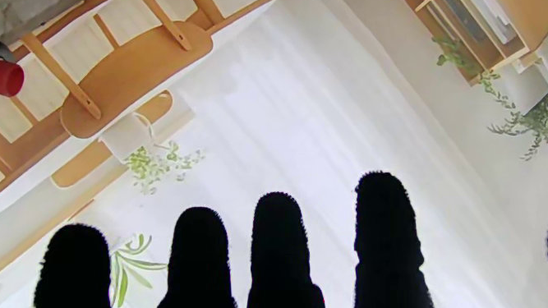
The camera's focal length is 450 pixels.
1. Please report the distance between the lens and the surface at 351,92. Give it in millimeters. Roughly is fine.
I'd estimate 511 mm.
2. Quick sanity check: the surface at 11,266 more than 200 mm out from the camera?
yes
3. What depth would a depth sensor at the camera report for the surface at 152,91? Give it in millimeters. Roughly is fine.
Close to 476 mm.
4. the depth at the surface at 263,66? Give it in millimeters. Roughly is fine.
About 500 mm.
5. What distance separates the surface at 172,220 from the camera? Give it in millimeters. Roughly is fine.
Around 462 mm.
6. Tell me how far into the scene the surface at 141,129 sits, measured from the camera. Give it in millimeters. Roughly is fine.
Its depth is about 471 mm.
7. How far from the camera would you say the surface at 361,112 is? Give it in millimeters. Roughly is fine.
509 mm.
